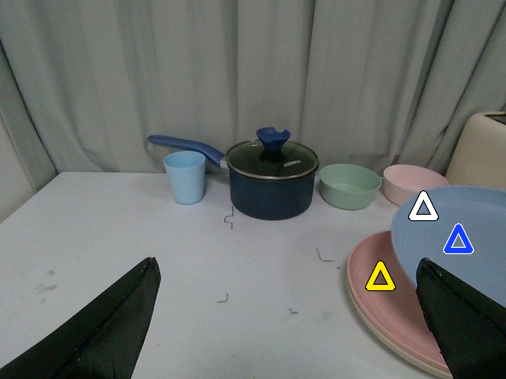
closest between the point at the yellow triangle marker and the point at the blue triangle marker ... The point at the blue triangle marker.
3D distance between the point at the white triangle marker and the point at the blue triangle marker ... 55 mm.
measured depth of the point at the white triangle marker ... 400 mm.
